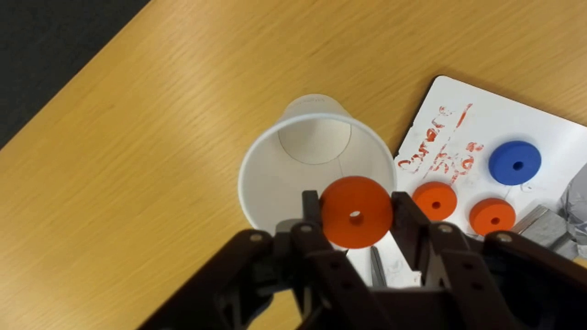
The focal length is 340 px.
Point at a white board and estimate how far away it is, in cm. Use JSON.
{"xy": [486, 110], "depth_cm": 26.4}
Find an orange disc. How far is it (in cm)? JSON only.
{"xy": [355, 195], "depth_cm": 16.1}
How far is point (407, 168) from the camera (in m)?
0.289
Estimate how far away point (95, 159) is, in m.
0.312
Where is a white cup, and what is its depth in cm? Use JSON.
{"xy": [275, 183], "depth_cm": 23.7}
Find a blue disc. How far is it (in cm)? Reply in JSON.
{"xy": [509, 161], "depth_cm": 27.2}
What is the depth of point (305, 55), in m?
0.262
